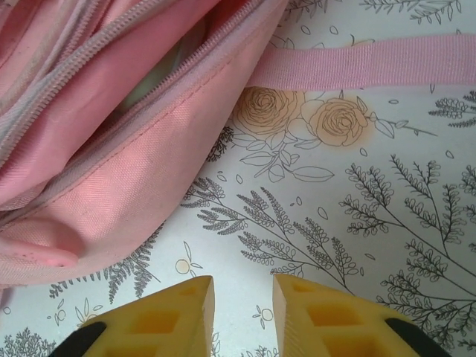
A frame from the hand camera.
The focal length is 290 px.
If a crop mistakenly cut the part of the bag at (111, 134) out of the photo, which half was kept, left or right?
right
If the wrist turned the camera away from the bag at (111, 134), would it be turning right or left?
right
